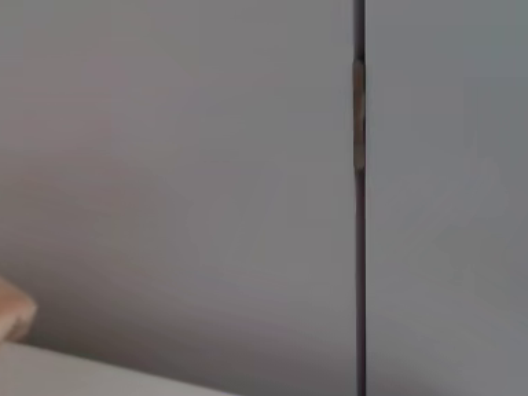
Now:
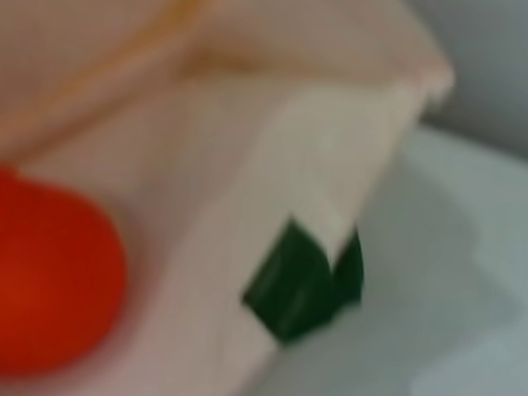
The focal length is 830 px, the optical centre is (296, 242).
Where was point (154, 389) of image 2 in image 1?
out of view
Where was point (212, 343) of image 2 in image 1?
out of view
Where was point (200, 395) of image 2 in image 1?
out of view
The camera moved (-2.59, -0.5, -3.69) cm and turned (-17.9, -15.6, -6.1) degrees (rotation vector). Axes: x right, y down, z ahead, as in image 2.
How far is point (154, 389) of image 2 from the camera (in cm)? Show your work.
In image 1: out of view, so can't triangulate
Estimated depth ≈ 30.7 cm
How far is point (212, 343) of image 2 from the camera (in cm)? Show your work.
In image 1: out of view, so can't triangulate
Estimated depth ≈ 30.5 cm
